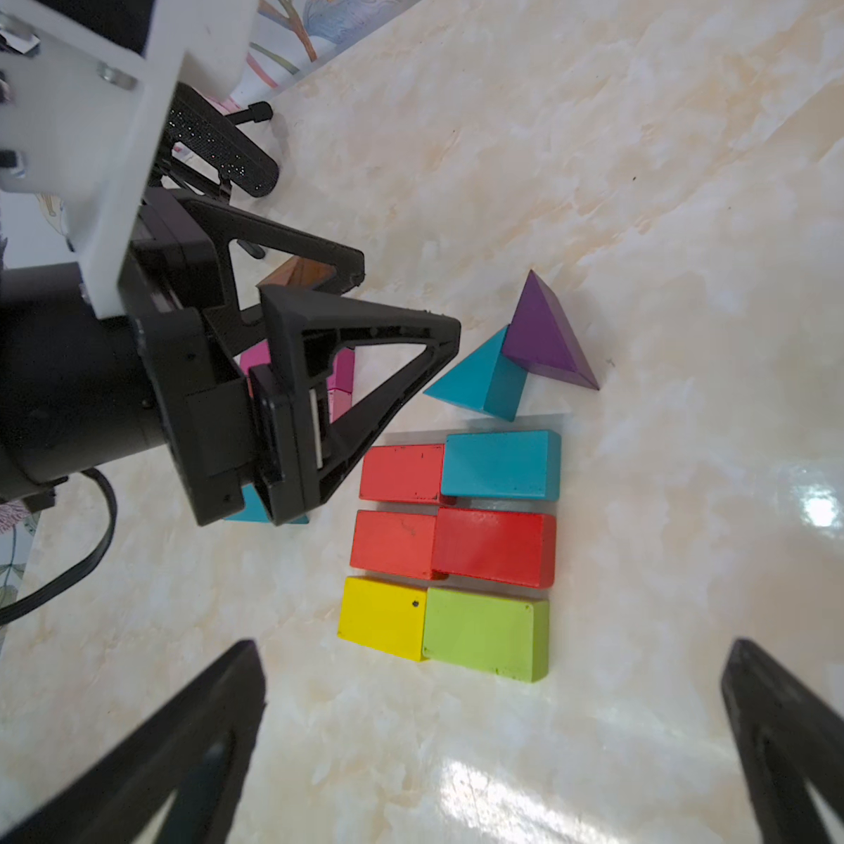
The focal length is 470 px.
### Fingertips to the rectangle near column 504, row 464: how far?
135 millimeters

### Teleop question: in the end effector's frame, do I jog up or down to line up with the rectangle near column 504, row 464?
down

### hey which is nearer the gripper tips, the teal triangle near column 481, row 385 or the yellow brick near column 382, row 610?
the teal triangle

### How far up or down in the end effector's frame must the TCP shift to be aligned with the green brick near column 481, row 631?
down 95 millimeters

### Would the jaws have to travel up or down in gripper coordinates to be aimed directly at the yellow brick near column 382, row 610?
down

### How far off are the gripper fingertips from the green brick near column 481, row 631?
129 millimeters

